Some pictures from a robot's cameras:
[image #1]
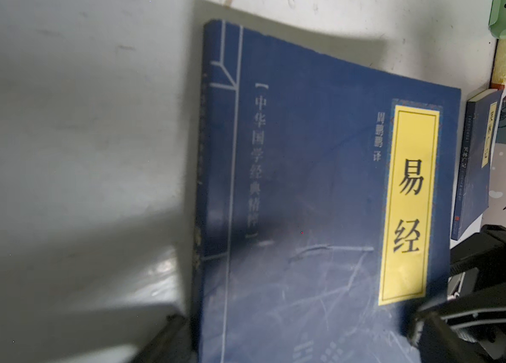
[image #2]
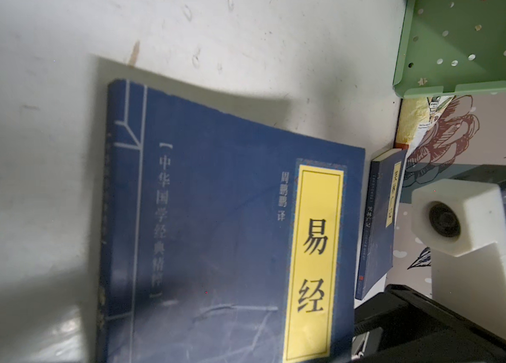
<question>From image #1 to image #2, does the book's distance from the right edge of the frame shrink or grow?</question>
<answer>Grow.</answer>
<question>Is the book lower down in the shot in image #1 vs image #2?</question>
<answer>No.</answer>
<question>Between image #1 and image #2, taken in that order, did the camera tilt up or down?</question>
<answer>Up.</answer>
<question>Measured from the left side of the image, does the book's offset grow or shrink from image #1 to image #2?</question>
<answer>Shrink.</answer>
